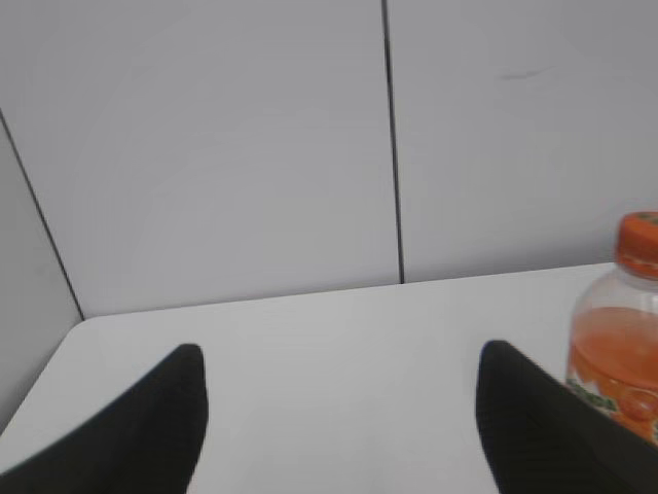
From the lens, the bottle at (x=617, y=359) is about 241 mm away.
The distance from the camera to point (x=5, y=389) is 507 mm.
The direct distance between point (x=84, y=18) and the bottle at (x=617, y=359) works out to 516 mm.
